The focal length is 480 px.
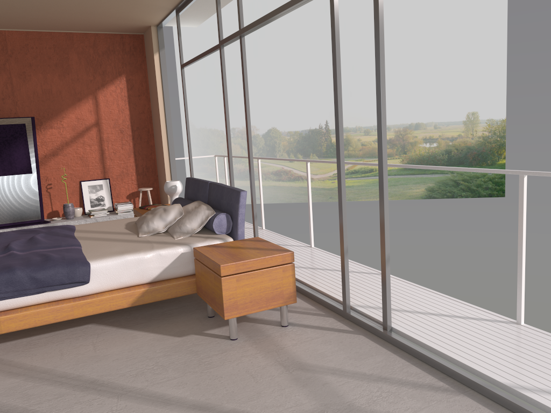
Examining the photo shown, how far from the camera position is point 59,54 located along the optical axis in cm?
741

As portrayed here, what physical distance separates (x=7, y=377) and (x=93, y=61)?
5.87 m

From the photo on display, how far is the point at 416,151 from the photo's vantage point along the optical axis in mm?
23017

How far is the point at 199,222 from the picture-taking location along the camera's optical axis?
165 inches

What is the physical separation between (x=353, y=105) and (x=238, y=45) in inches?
259

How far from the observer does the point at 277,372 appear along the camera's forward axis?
9.37 feet

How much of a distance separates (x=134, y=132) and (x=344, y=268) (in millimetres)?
5630

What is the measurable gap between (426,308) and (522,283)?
0.69 meters

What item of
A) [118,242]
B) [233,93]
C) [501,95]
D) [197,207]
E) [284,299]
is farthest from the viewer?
[233,93]

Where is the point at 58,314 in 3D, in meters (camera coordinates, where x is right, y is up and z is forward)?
(-1.54, -0.77, 3.39)

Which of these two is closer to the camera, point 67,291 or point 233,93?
point 67,291

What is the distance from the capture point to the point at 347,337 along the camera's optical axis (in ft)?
10.7

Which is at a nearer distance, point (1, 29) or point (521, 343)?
point (521, 343)

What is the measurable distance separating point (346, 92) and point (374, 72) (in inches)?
62.5

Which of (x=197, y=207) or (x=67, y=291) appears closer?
(x=67, y=291)

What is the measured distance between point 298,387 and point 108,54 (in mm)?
6748

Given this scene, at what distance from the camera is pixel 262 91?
24237 mm

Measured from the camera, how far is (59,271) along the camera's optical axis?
3.39m

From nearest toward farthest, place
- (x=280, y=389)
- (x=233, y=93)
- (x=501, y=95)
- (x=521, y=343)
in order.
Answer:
(x=280, y=389) → (x=521, y=343) → (x=501, y=95) → (x=233, y=93)

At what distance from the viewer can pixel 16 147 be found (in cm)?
692

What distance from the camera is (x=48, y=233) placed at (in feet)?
14.8

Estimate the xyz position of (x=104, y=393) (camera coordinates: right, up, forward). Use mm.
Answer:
(-985, -1075, 2744)

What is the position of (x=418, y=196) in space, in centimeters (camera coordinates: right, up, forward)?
(701, 49, 2334)
